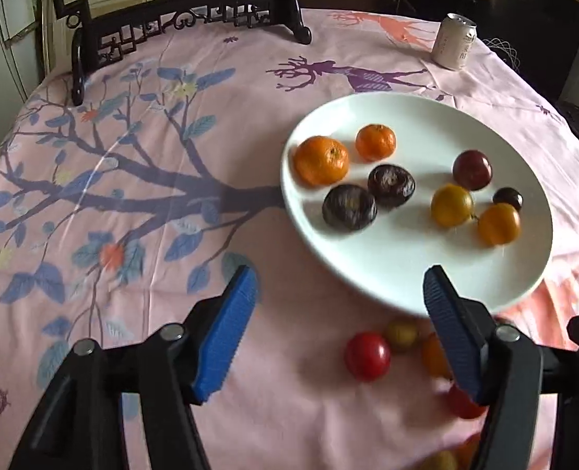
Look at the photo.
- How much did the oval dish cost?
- The photo can't show what the dish cost.
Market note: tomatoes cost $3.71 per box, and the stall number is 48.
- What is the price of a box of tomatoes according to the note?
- A box of tomatoes costs $3.71.
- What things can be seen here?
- Small round fruits, an oval dish, a patterned tablecloth, a can, a black metal stand, gripper fingers.
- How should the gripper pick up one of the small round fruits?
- Gently, with a light squeeze.
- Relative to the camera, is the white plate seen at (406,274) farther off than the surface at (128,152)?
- Nope.
